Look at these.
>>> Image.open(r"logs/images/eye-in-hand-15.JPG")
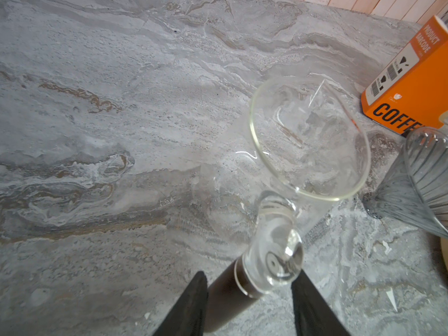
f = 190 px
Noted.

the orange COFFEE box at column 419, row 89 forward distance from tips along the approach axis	20.9 cm
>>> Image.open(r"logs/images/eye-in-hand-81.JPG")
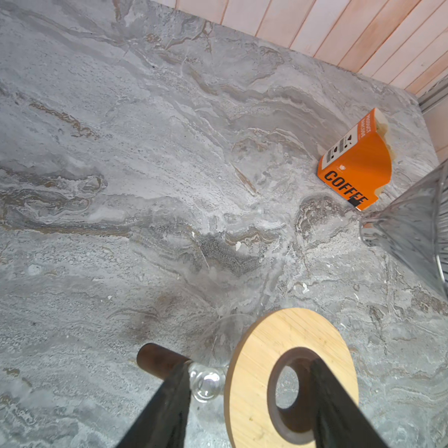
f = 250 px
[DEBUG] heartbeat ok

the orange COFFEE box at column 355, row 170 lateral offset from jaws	17.7 cm right
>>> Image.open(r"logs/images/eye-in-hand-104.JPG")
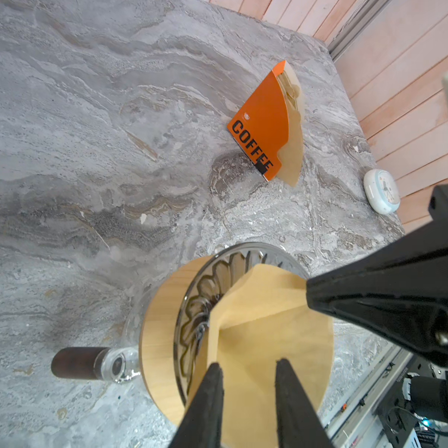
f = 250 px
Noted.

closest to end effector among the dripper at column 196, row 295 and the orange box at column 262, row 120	the dripper
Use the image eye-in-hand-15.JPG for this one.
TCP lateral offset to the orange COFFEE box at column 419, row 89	23.0 cm right
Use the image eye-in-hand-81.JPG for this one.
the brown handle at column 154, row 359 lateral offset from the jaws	8.0 cm left
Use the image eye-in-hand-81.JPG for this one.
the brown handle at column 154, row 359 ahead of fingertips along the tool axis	8.6 cm
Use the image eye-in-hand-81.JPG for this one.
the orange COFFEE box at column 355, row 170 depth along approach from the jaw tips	34.1 cm
